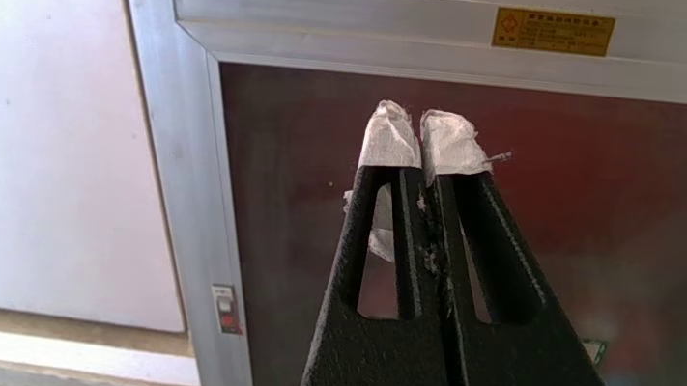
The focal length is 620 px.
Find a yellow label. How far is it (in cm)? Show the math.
Location: (575, 33)
Opposite edges: (495, 26), (610, 36)
Size in pixels = √((610 - 495)² + (36 - 26)²) = 115 px
Real size ≈ 9.3 cm
Depth = focal length · real size / size in pixels = 620 · 9.3 / 115 = 50.1 cm
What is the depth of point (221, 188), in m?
0.641
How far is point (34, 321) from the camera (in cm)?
118.2
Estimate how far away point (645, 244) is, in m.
0.621
